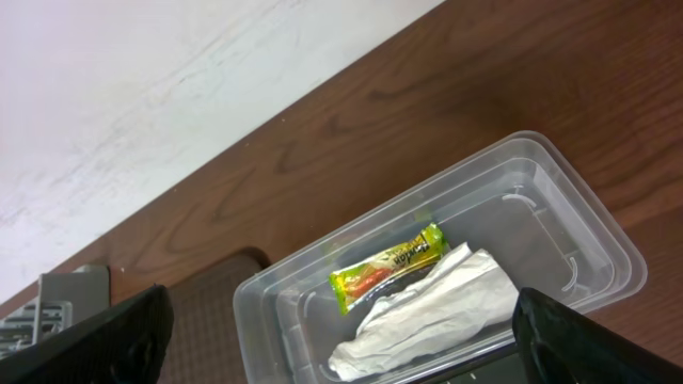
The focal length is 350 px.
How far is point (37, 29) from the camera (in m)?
0.345
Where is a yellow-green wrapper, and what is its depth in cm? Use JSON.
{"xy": [368, 275], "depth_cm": 36.3}
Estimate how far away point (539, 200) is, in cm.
33.1
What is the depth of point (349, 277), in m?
0.371
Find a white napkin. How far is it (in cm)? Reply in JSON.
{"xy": [428, 318], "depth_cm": 32.9}
